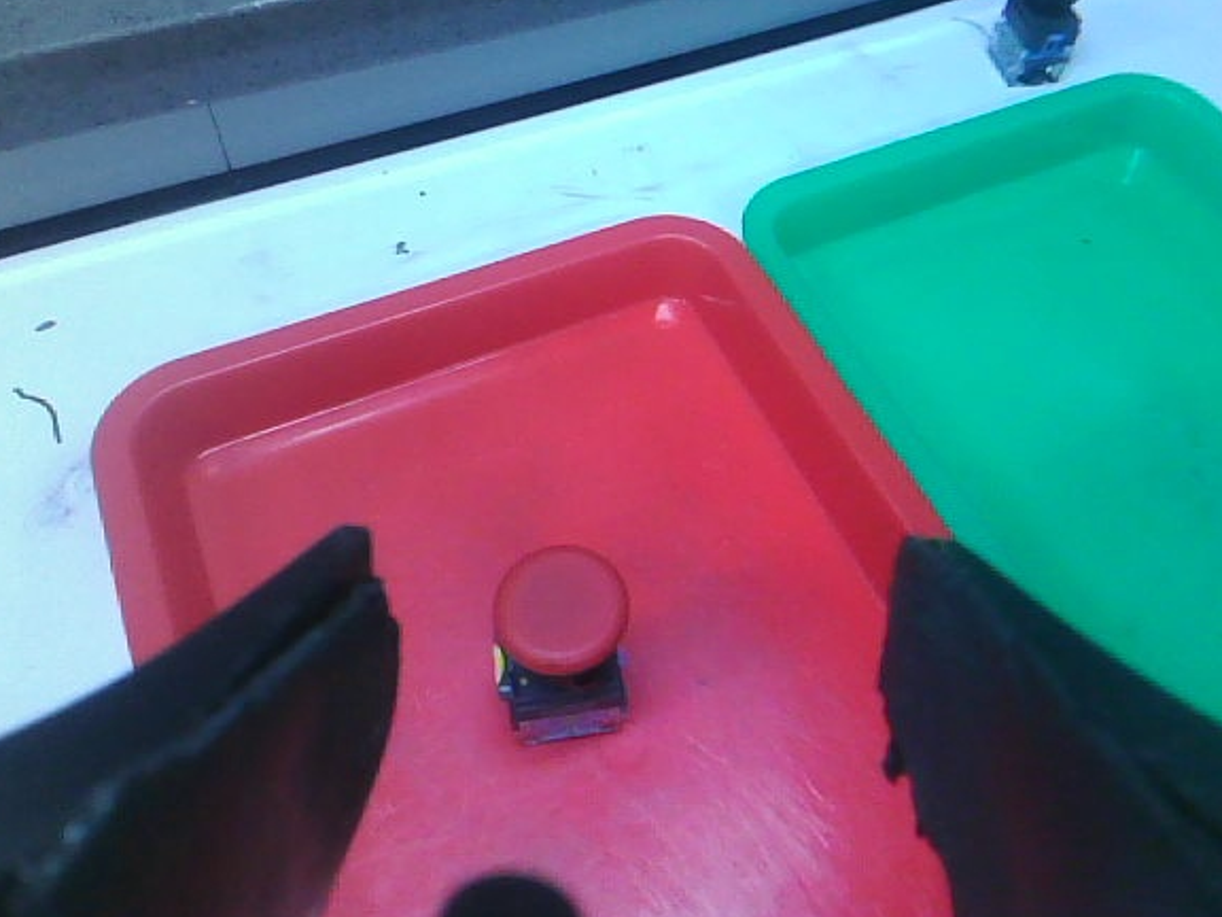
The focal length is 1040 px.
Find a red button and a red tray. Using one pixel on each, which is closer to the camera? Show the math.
Red button: pixel (559, 599), depth: about 28.9 cm
Red tray: pixel (616, 393), depth: about 42.7 cm
Depths: 28.9 < 42.7
Closer: red button
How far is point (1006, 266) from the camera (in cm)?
48.5
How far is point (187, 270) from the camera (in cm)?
45.7
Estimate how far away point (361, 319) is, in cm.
40.5
